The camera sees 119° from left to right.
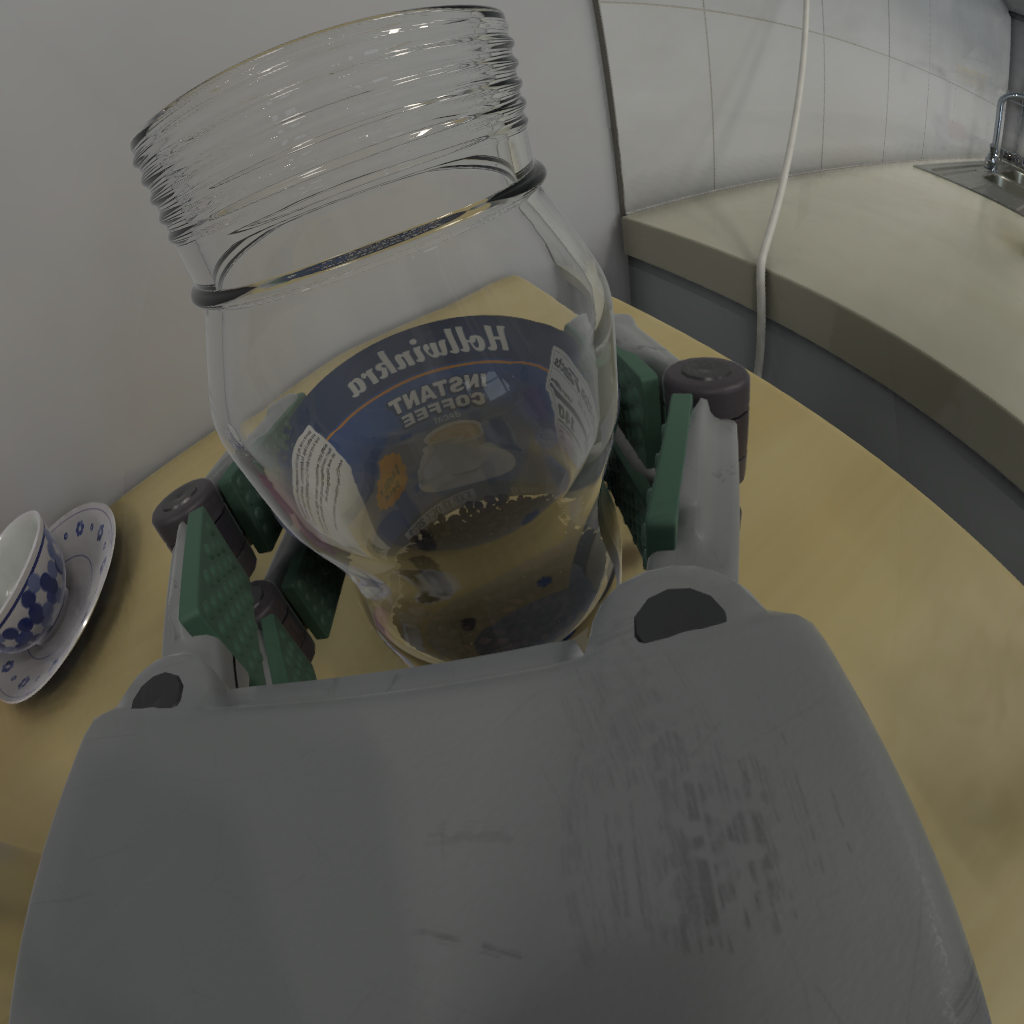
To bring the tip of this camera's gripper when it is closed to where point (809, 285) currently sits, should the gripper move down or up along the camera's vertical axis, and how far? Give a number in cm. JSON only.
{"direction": "up", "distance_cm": 14.3}

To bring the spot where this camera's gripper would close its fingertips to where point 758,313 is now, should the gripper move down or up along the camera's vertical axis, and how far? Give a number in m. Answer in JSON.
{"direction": "up", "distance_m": 0.132}

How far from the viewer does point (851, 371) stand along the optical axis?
0.290 metres

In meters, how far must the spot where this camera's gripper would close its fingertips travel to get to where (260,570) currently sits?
0.152

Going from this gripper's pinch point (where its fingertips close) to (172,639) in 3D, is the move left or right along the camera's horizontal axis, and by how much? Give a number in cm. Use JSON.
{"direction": "left", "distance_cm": 3.5}

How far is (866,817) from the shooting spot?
0.069 ft

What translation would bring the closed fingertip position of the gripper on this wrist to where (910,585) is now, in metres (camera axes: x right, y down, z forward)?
(0.177, 0.045, 0.027)

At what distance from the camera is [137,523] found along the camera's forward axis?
270mm

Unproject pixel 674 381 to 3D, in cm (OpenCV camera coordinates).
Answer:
(2.7, -2.2, 7.8)

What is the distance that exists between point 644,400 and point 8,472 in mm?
432

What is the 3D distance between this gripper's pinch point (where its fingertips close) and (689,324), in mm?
382

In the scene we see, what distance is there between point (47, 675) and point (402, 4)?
0.471 m

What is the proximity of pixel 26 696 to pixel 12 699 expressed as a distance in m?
0.021

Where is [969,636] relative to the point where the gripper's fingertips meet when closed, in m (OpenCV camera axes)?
(0.198, 0.065, 0.006)

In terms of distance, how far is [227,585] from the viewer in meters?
0.073

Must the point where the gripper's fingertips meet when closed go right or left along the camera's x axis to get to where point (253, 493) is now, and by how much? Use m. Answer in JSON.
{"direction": "left", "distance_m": 0.040}

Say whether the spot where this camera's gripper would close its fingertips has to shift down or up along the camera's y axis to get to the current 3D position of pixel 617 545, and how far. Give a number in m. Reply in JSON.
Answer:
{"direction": "down", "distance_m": 0.024}

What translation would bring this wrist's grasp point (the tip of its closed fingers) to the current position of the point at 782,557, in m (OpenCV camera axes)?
(0.123, 0.033, 0.049)

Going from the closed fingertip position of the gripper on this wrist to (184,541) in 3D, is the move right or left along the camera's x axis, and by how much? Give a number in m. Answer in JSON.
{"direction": "left", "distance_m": 0.043}

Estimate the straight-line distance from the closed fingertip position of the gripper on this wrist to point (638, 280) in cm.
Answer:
41.2
